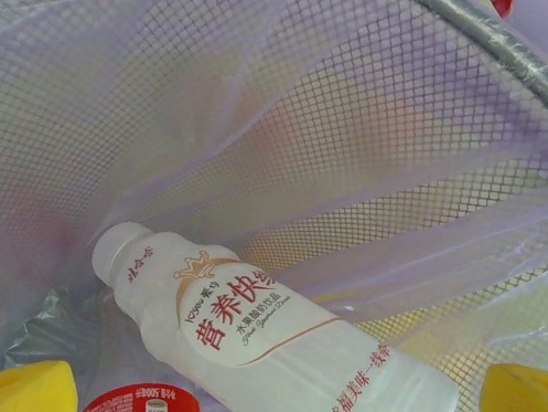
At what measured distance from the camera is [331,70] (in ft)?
0.505

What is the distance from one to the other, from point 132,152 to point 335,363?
12.4 centimetres

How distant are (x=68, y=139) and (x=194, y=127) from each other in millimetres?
49

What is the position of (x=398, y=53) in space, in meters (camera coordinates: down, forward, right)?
(-0.050, 0.145, 0.041)

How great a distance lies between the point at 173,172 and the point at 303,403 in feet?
0.395

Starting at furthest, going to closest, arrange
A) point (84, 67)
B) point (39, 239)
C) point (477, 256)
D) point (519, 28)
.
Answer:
point (519, 28) → point (39, 239) → point (477, 256) → point (84, 67)

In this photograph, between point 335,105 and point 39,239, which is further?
point 39,239

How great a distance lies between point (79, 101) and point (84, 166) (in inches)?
1.73

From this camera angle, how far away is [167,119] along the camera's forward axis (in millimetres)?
175

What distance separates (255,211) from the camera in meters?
0.235

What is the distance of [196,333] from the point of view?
0.192 m

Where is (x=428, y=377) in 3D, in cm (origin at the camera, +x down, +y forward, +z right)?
(6.8, 16.8, 6.1)

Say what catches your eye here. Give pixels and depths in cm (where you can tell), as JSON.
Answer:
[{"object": "white bottle", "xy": [283, 381], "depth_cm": 17.1}, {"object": "thin see-through bag", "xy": [438, 256]}]

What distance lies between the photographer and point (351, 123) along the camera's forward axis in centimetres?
16.9

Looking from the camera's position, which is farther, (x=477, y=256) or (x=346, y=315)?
(x=346, y=315)

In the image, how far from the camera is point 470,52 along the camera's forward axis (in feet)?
0.453

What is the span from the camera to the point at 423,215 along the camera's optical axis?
0.177m

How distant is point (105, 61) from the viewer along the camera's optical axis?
13.8 cm
